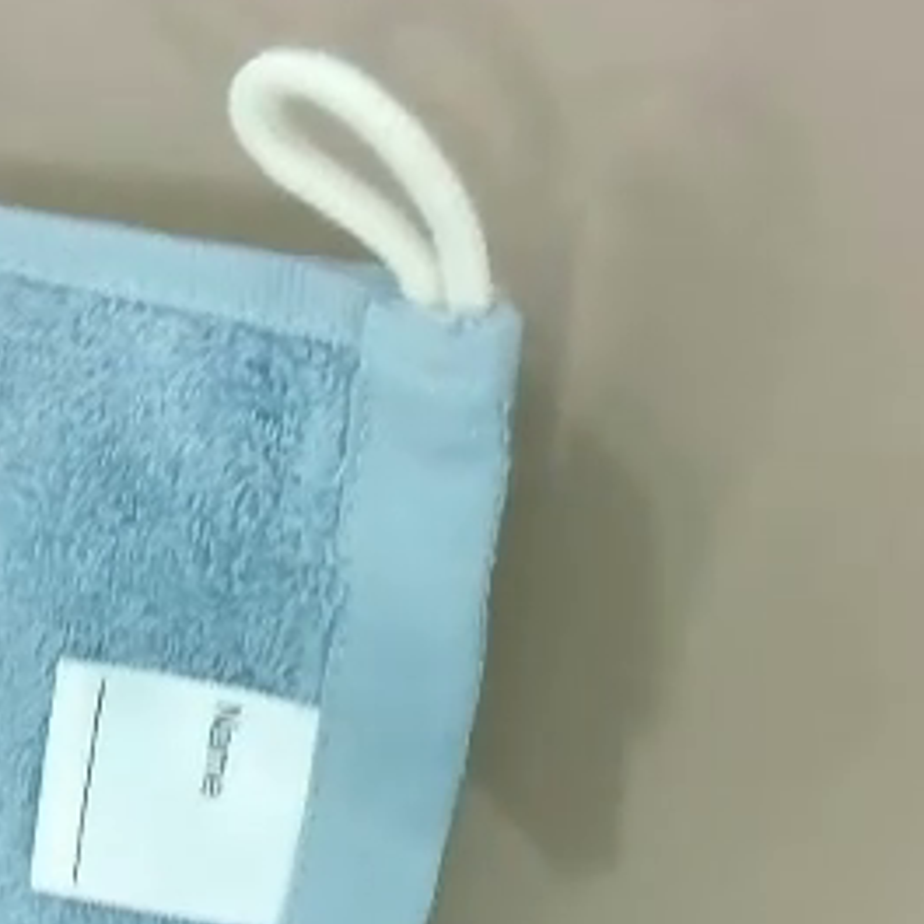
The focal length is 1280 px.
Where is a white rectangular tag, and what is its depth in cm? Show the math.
Location: (180, 796)
Opposite edges: (43, 774), (302, 817)
Size in the image = √((302 − 43)² + (817 − 774)²) = 263 px
Physical size ≈ 3.5 cm
Depth = focal length × physical size / size in the image = 1280 × 3.5 / 263 = 17.0 cm
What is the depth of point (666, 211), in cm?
14.3
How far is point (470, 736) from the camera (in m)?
0.160
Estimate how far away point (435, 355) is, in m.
0.147
